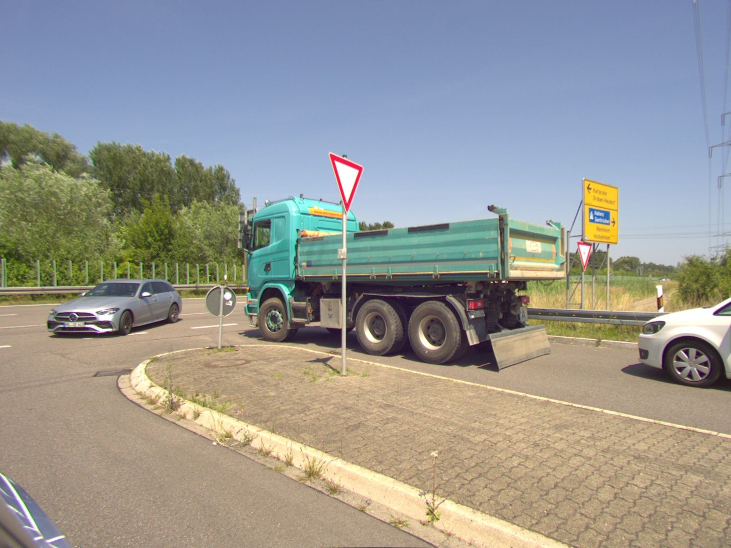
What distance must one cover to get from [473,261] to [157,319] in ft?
35.4

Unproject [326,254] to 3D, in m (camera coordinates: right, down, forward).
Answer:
(-0.81, -0.40, 9.64)

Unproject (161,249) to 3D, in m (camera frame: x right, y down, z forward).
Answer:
(-12.65, -1.51, 28.82)

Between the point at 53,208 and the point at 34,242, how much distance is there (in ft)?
7.02

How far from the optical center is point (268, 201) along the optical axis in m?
11.8

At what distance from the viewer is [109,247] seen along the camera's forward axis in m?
26.6

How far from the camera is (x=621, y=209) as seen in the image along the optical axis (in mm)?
12742

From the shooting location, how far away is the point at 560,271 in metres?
8.54

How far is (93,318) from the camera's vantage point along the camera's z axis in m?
12.3

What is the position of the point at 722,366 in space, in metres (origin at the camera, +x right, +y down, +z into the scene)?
(4.59, 1.15, 5.72)

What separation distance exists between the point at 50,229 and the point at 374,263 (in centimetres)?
2222

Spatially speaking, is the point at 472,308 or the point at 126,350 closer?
the point at 472,308

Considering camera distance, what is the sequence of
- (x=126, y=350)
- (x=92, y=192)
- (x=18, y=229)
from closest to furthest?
(x=126, y=350)
(x=18, y=229)
(x=92, y=192)

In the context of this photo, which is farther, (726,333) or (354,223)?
(354,223)

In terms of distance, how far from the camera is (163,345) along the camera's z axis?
10.7 meters

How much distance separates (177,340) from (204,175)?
68721 millimetres

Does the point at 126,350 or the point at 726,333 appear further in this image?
the point at 126,350

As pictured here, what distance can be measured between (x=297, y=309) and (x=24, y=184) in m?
21.9

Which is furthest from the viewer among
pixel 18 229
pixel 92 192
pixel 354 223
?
pixel 92 192

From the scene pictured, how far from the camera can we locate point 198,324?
15.3 m

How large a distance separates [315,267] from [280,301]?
150cm

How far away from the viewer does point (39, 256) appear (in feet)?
77.0

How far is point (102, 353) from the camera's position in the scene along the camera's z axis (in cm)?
957
